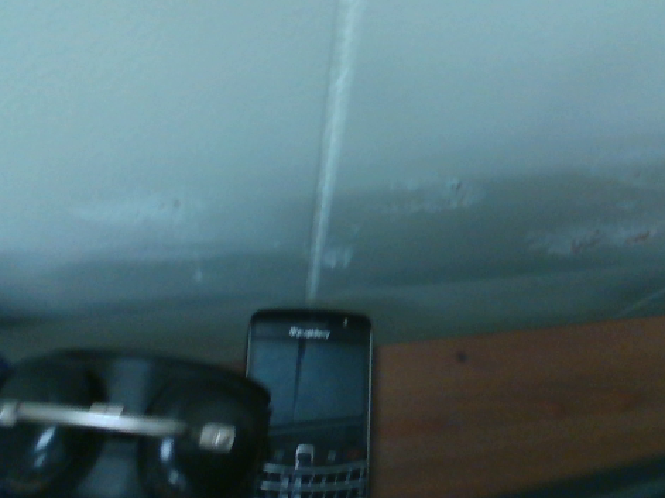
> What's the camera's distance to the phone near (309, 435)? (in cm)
38.3cm
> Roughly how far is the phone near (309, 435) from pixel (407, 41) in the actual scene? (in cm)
22.1cm
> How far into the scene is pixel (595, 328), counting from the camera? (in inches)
16.6in
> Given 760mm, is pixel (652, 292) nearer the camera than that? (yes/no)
Yes
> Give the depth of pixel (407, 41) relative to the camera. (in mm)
209mm
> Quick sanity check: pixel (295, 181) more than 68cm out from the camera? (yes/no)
No
